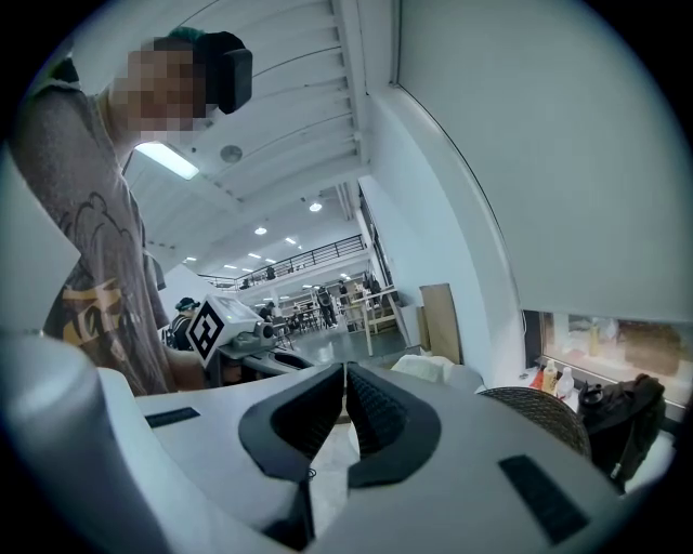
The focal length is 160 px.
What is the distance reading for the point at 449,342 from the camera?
43.77 inches

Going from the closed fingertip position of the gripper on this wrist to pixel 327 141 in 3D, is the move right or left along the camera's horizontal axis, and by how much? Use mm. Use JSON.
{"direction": "left", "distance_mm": 226}

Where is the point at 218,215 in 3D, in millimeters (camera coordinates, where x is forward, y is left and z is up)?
(2134, 2074, 1068)

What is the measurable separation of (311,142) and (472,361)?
8.438ft

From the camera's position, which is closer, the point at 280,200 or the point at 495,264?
the point at 495,264

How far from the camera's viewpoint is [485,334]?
2.194 ft

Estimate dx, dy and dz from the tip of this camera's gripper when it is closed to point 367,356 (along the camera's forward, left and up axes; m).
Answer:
(1.970, -0.284, -0.949)

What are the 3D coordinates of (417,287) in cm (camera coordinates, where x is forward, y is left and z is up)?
(172.9, -78.1, -5.9)

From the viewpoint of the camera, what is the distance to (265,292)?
4172mm

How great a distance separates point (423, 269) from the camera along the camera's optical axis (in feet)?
4.569

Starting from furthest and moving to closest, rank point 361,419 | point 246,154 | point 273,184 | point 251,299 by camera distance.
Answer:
1. point 251,299
2. point 273,184
3. point 246,154
4. point 361,419

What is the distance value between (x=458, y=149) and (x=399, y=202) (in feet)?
2.606

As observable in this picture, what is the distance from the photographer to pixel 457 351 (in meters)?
0.998

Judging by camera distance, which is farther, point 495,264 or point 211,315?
point 495,264

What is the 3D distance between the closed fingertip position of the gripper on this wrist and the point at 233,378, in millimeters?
136

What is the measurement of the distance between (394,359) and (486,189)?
179.8 cm

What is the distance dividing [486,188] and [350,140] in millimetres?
1805

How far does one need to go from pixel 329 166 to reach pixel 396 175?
1.193 m

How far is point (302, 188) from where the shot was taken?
2011 mm

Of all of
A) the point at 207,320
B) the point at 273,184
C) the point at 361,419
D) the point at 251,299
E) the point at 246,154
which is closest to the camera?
the point at 361,419

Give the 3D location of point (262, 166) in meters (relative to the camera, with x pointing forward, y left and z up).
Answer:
(1.639, 1.039, 1.432)

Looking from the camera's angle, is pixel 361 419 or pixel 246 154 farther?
pixel 246 154

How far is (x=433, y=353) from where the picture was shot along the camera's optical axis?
1536mm

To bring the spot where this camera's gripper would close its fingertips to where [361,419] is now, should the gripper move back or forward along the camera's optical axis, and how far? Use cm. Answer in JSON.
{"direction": "back", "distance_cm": 2.5}

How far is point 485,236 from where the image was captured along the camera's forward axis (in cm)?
66.8

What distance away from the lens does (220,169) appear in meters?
1.385

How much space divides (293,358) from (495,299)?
916mm
